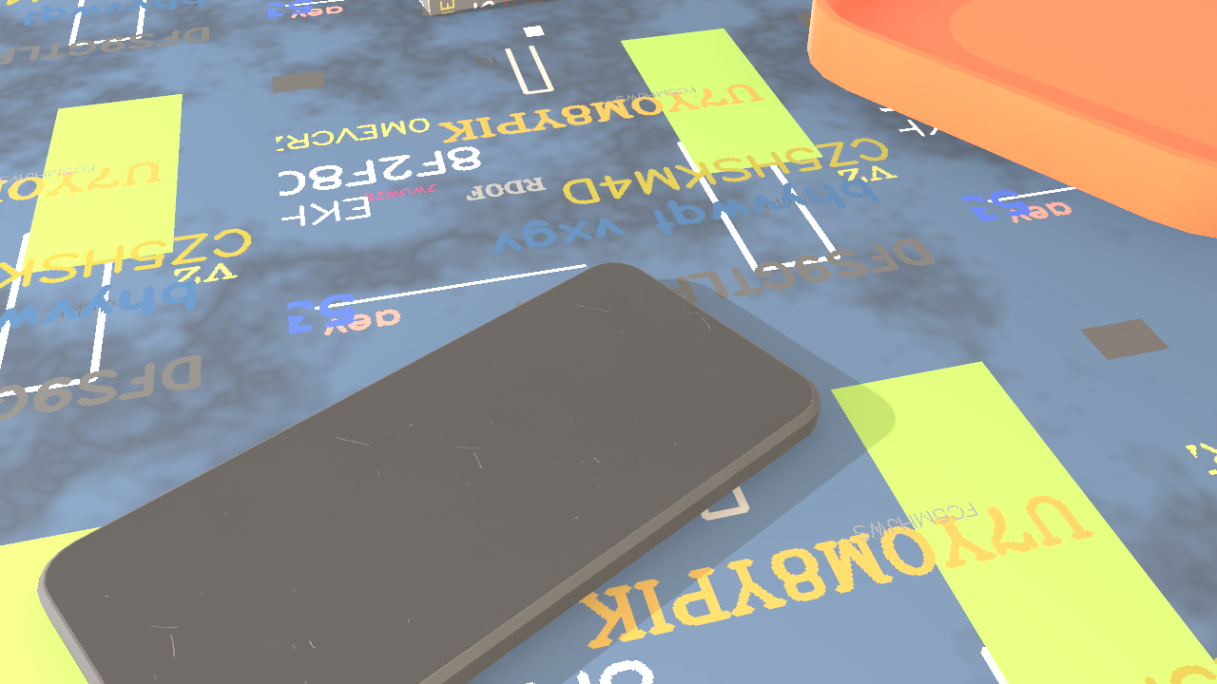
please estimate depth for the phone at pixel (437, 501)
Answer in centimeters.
Maybe 23.6cm.

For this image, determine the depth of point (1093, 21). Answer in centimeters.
Around 42.3cm.

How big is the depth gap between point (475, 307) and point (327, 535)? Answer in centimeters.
I'd say 7.0cm.

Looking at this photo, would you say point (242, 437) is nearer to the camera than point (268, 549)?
Nope

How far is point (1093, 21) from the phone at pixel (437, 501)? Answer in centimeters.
My estimate is 32.5cm.

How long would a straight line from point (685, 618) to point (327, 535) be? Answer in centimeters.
approx 7.4cm

